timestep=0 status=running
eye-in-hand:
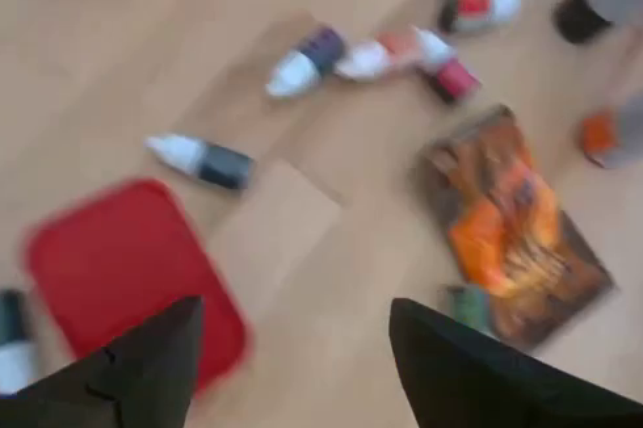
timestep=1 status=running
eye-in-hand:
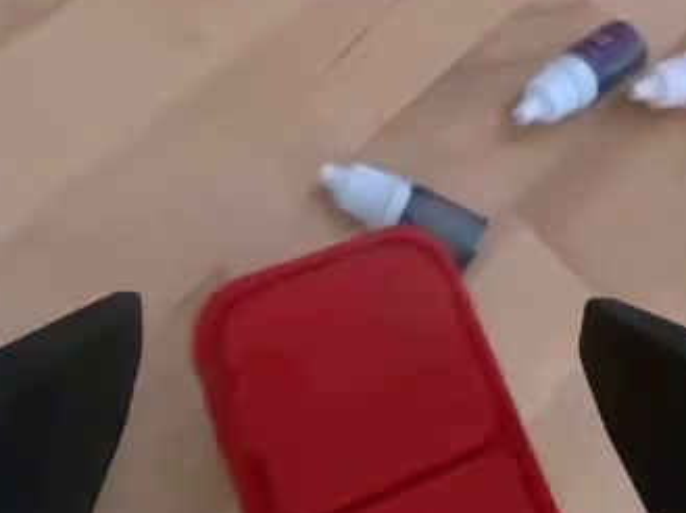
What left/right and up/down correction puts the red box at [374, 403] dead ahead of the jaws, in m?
left by 0.001 m / down by 0.012 m

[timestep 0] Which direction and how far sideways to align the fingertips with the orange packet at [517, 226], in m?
right by 0.125 m

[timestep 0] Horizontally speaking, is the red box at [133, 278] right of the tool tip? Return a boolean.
false

